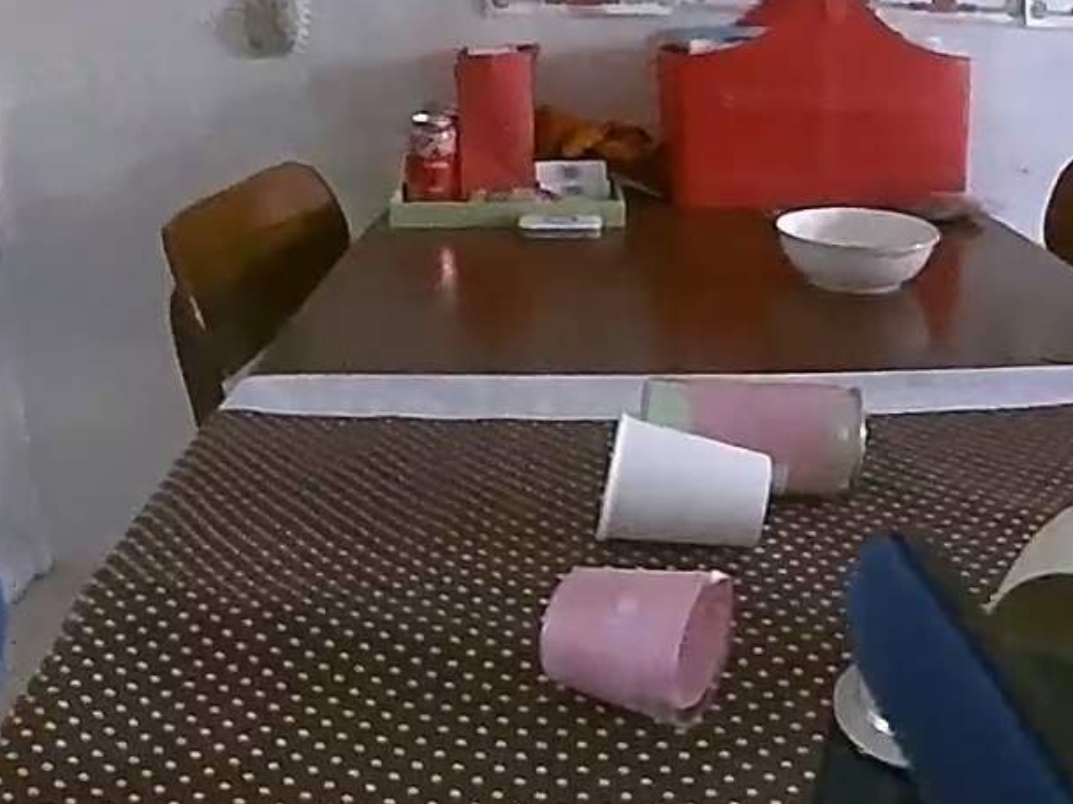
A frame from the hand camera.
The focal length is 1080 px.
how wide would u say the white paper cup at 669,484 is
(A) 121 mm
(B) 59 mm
(B)
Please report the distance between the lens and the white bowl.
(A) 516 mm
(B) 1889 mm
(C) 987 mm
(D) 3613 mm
(C)
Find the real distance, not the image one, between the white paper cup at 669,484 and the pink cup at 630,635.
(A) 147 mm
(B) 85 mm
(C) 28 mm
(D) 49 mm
(A)
